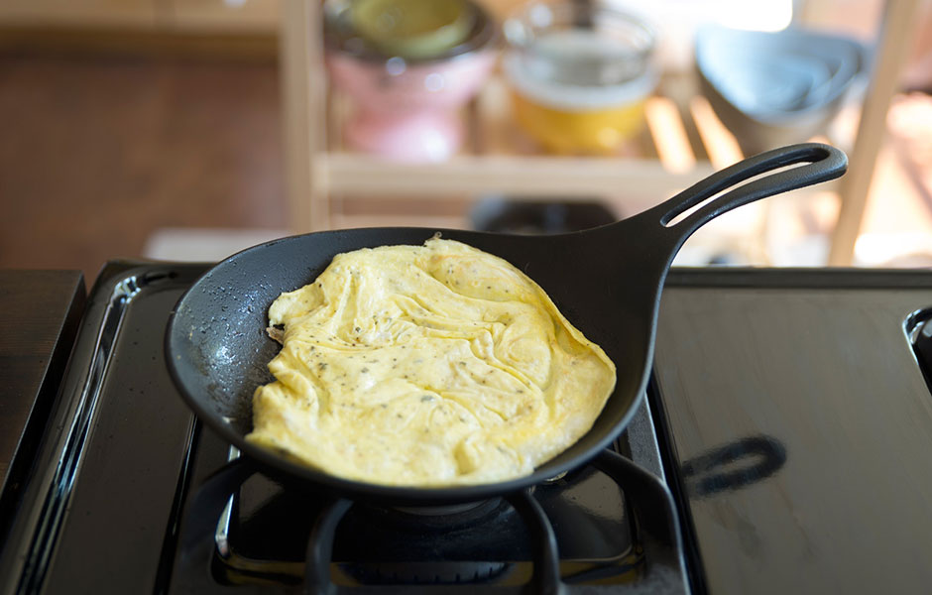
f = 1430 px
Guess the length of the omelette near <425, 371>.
About 0.175 meters.
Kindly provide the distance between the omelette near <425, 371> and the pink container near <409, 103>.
About 0.736 meters.
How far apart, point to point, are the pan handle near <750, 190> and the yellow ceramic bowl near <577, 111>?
About 0.673 meters.
